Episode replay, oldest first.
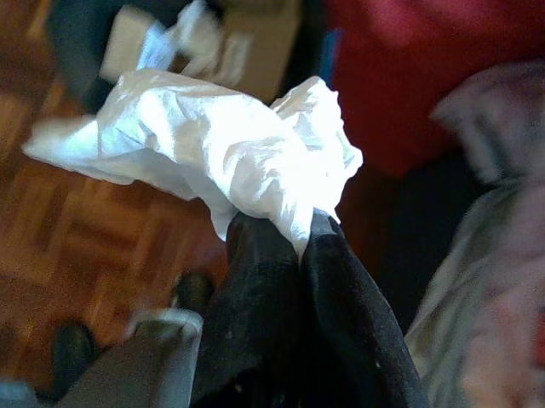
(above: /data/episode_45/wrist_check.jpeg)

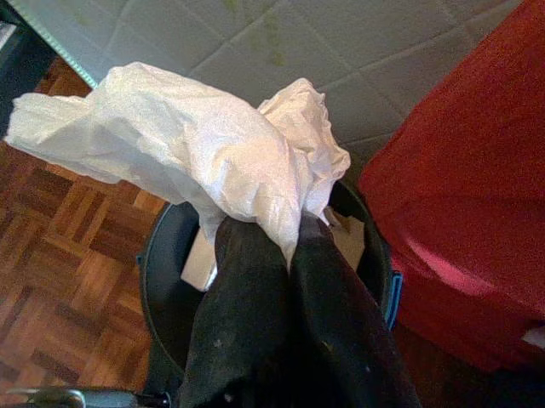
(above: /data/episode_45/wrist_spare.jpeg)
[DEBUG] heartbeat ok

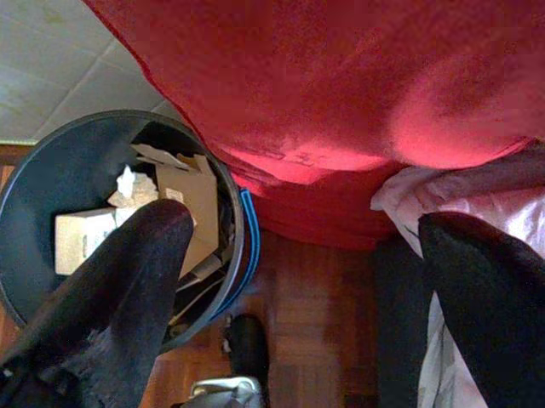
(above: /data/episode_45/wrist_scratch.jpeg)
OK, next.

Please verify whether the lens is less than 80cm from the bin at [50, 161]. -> yes
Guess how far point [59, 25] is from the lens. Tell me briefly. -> Roughly 36.2cm.
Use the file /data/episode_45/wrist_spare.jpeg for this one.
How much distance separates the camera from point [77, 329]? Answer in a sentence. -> It's roughly 73.6cm from the lens.
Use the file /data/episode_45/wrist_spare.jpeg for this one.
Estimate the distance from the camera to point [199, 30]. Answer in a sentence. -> I'd say 37.5cm.
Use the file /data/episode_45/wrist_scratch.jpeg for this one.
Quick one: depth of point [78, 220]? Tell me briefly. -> Looks like 49.0cm.
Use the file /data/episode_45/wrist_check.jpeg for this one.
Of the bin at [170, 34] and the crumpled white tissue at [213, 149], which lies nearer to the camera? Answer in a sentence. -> The crumpled white tissue sits closer.
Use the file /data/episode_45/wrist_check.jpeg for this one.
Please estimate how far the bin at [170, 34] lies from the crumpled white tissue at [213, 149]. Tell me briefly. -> Around 52.9cm, point to point.
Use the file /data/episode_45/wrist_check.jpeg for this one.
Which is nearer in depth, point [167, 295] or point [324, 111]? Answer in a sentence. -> That's point [324, 111].
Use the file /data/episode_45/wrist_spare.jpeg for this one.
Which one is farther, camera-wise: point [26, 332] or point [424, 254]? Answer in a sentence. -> Point [26, 332], it's more distant.
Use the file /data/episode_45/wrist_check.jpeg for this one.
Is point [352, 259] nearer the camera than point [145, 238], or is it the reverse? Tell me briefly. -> Point [352, 259], by the look of it.
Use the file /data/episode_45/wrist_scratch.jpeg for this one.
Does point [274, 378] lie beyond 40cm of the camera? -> yes
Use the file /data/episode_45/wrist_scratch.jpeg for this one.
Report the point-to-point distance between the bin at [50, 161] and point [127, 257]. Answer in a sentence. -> It's about 46.9cm.
